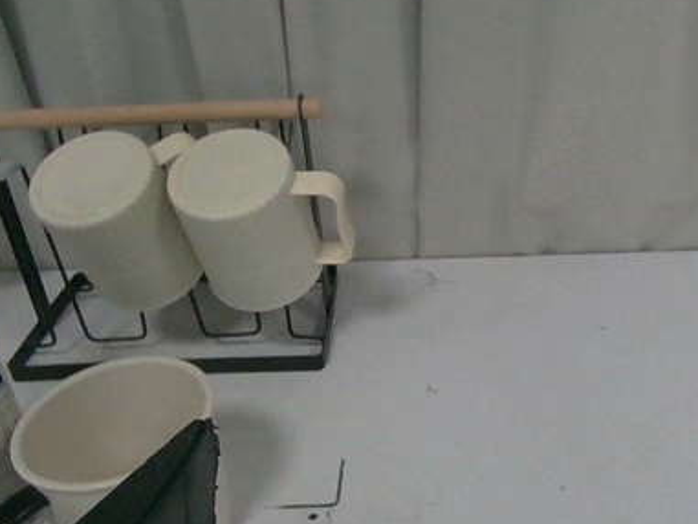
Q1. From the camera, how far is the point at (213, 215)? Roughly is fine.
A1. Its depth is about 43 cm.

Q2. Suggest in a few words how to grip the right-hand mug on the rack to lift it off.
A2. Grasp its handle and lift gently

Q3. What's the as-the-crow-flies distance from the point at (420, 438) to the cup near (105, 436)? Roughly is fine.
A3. Close to 19 cm.

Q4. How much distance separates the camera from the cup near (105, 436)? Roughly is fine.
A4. Roughly 42 cm from the viewpoint.

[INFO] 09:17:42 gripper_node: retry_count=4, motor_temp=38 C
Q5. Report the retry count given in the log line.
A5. 4 retries

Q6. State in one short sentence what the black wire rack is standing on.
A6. The rack is standing on a white surface.

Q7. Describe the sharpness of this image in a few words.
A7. Slightly soft and grainy

